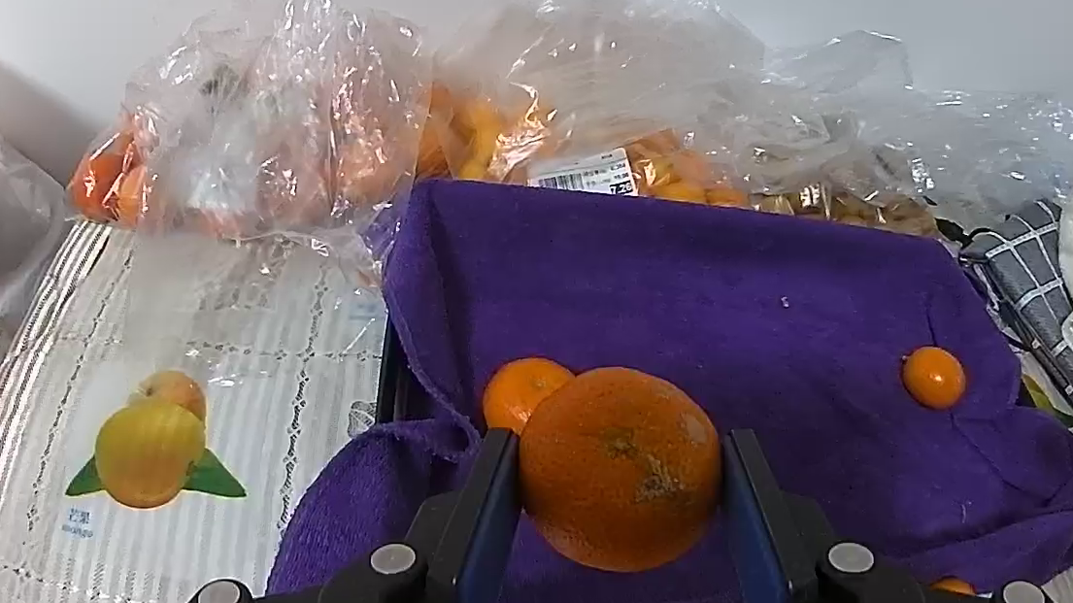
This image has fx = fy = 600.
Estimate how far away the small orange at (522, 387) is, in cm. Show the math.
Real size ≈ 3.4 cm
Edge pixels: (486, 425), (548, 360)
Size in pixels = √((548 - 486)² + (425 - 360)²) = 90 px
Distance from the camera = focal length × real size / size in pixels = 600 × 3.4 / 90 = 22.7 cm
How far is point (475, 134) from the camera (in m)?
0.301
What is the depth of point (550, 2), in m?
0.310
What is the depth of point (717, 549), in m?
0.217
